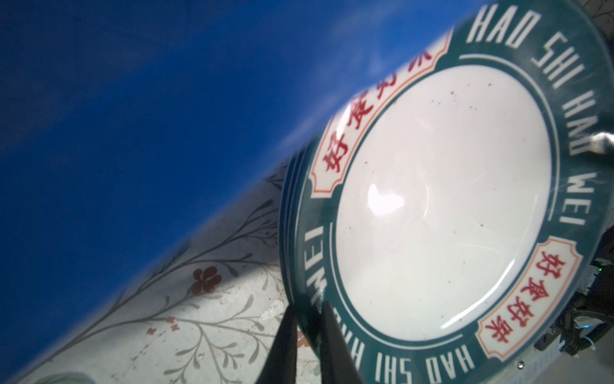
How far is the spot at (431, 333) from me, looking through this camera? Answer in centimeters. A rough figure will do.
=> I'd say 13 cm.
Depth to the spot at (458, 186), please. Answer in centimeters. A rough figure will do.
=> Its depth is about 12 cm.
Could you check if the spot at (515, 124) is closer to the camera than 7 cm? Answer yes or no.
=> No
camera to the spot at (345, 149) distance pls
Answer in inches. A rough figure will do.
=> Somewhere near 3 in.
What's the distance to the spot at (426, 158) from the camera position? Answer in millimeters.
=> Around 108 mm.
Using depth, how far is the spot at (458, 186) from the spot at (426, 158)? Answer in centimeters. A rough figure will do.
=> It's about 3 cm.
